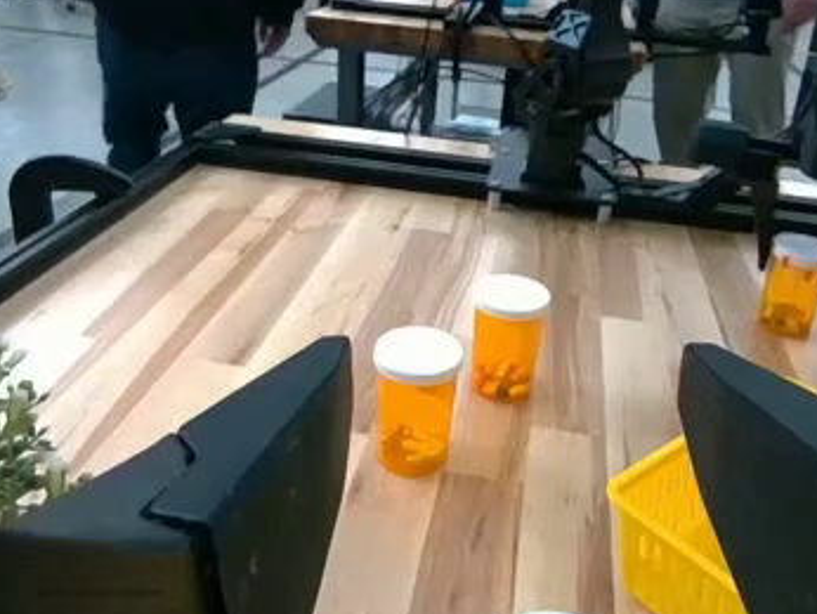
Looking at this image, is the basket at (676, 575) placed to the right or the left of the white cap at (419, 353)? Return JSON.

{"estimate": "right"}

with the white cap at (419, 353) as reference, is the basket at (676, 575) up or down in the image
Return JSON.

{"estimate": "down"}

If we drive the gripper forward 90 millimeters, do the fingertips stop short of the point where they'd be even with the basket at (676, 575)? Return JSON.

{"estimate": true}

